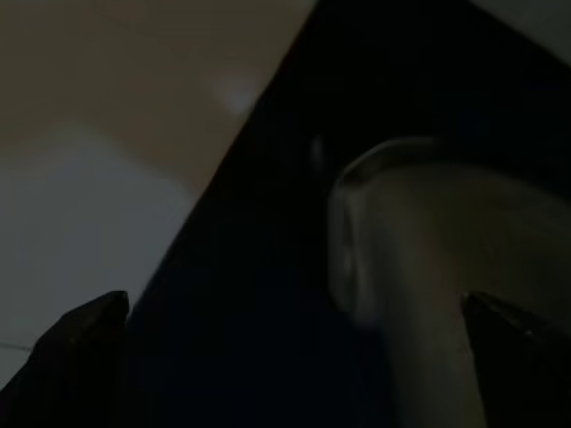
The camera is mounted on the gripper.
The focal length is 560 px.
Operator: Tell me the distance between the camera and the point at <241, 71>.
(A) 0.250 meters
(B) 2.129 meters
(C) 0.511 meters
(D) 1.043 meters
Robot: C
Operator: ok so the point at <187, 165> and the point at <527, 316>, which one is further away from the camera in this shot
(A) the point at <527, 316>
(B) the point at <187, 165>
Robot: B
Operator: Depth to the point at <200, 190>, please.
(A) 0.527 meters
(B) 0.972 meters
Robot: A
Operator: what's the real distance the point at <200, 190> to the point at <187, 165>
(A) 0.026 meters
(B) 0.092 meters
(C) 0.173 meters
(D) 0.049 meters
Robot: A
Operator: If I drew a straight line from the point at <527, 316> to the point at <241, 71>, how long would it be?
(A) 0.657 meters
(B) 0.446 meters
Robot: B
